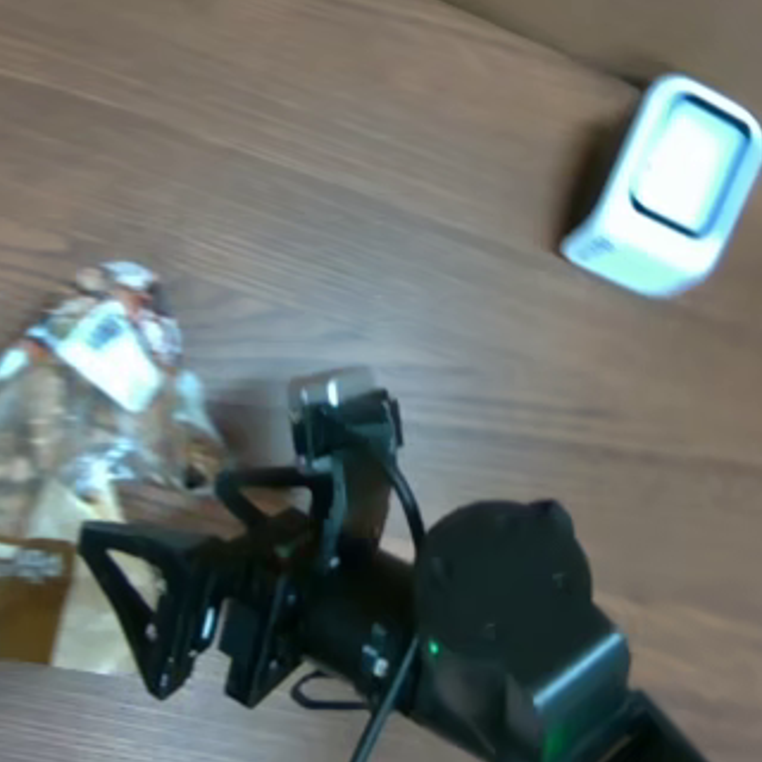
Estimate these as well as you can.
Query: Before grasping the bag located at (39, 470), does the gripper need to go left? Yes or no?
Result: Yes.
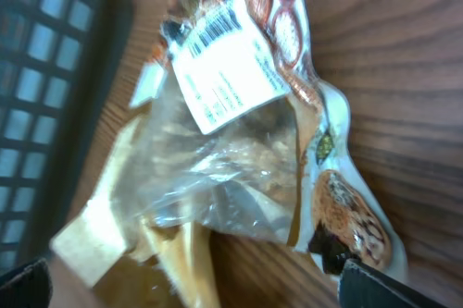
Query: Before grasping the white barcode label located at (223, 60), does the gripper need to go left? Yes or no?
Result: No.
